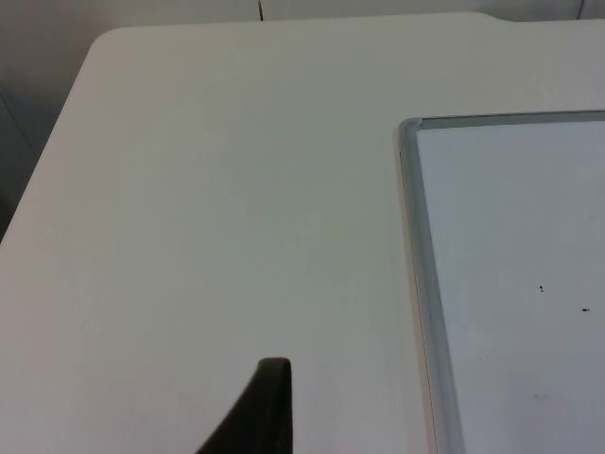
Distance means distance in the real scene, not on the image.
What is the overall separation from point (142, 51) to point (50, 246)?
32.2 cm

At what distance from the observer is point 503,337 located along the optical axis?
42.3cm

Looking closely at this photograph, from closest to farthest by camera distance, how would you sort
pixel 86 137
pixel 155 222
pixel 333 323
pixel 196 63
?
pixel 333 323, pixel 155 222, pixel 86 137, pixel 196 63

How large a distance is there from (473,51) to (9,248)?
0.531 meters

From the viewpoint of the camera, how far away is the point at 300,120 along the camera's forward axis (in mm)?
610

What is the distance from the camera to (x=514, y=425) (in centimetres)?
38.0

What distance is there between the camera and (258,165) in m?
0.565

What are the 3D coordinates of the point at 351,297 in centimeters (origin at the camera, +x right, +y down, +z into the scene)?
(3.5, 4.7, 45.3)

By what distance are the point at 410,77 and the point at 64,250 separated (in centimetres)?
40.4

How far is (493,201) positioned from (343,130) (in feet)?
0.560

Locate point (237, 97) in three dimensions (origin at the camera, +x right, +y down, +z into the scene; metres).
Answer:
(-0.076, -0.155, 0.644)

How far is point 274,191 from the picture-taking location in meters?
0.539

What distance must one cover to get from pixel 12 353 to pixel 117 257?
107 millimetres

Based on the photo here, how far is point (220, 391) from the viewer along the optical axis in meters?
0.403

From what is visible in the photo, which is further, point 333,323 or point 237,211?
point 237,211

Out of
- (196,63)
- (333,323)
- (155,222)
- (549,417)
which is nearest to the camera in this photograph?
(549,417)

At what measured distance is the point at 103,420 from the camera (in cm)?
39.2

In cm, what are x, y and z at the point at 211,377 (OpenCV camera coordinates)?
(-6.7, 9.9, 41.0)

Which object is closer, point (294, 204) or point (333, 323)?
point (333, 323)

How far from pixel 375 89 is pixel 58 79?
47.6 cm

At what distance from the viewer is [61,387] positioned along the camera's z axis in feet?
1.345

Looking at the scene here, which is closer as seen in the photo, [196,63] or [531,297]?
[531,297]

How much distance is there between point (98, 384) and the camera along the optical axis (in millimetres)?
411
